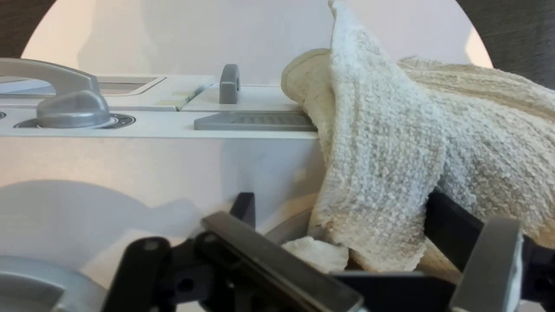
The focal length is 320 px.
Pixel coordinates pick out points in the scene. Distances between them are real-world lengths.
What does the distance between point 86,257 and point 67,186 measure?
3.7 cm

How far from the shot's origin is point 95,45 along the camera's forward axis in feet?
1.732

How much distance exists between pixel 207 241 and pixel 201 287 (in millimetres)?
16

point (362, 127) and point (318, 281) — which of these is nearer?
point (318, 281)

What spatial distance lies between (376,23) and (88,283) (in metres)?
0.561

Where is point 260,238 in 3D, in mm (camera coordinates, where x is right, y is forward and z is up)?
(-6, 103, -26)

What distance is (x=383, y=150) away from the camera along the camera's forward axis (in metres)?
0.138

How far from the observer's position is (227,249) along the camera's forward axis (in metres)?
0.103

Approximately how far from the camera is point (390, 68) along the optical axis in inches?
6.32

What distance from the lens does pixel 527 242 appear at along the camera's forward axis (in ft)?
0.374

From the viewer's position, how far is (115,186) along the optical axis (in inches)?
5.65

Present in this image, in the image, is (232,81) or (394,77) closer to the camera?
(394,77)

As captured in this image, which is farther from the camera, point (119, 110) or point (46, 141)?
point (119, 110)

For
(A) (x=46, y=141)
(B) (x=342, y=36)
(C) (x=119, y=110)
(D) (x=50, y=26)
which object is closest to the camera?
(A) (x=46, y=141)

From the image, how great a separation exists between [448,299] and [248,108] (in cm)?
17.1

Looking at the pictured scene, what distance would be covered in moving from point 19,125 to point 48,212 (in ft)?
0.180

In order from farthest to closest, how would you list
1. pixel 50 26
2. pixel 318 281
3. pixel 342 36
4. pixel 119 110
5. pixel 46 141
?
pixel 50 26
pixel 119 110
pixel 342 36
pixel 46 141
pixel 318 281

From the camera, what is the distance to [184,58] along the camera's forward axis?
0.544 meters

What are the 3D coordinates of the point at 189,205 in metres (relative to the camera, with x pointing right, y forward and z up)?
(-0.042, 0.149, -0.022)

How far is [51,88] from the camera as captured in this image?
24.5cm

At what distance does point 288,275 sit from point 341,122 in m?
0.077

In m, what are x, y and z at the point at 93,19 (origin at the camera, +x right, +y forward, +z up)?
(-0.303, 0.520, 0.226)

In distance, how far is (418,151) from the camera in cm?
13.8
